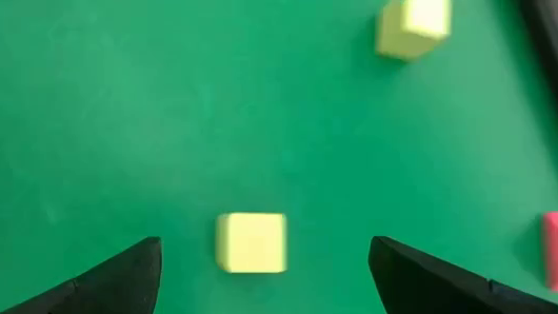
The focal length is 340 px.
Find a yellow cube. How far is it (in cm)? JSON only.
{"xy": [252, 241], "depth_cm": 16.6}
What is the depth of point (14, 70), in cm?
17.6
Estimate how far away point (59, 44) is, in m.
0.182
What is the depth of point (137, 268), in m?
0.084
